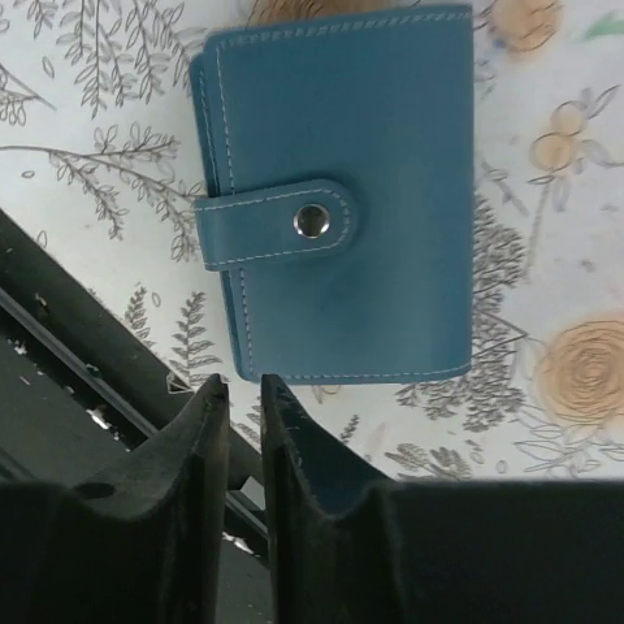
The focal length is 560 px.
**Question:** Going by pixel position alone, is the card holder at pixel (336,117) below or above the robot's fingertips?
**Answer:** above

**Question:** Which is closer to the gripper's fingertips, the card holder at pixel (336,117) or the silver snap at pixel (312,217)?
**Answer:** the silver snap

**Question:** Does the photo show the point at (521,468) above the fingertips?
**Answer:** no

